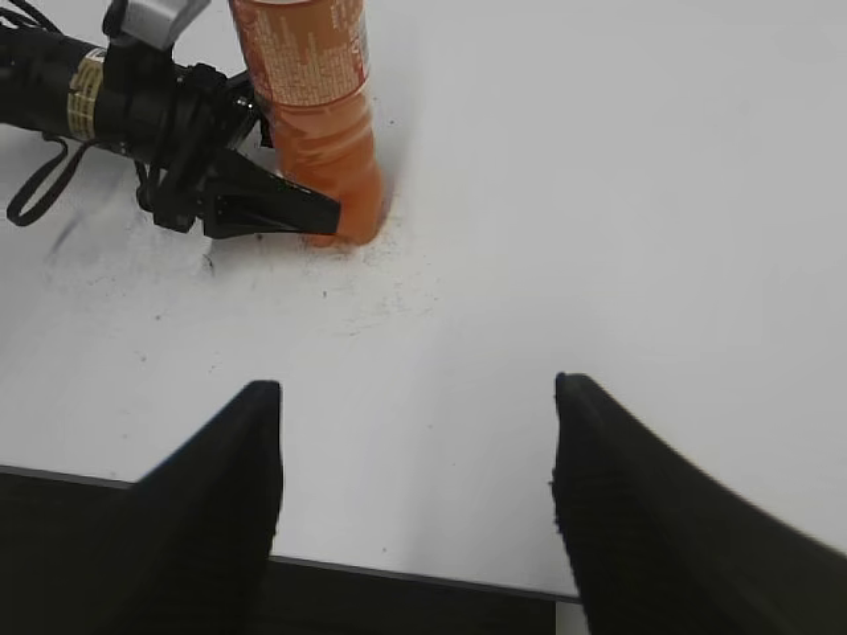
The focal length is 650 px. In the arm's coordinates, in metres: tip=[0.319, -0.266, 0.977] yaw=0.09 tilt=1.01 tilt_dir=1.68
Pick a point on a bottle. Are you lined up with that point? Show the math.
Bottle: at (305, 46)
Where the gripper would land if lowered vertically: (431, 599)
Error right in the image ≈ -0.046 m
Error up in the image ≈ 0.190 m
Image right, in the arm's axes = (cos(yaw), sin(yaw)) = (cos(0.09), sin(0.09)) = (0.996, 0.090)
Image up, in the arm's axes = (-sin(yaw), cos(yaw)) = (-0.090, 0.996)
Move = error right * image right + error up * image up = -0.046 * (0.996, 0.090) + 0.190 * (-0.090, 0.996) = (-0.063, 0.185) m
New position = tip + move = (0.319, -0.266) + (-0.063, 0.185) = (0.256, -0.081) m
Length of the move = sqrt((-0.063)^2 + 0.185^2) = 0.195 m
Lined up (within 0.02 m)? 0.195 >= 0.02, so no
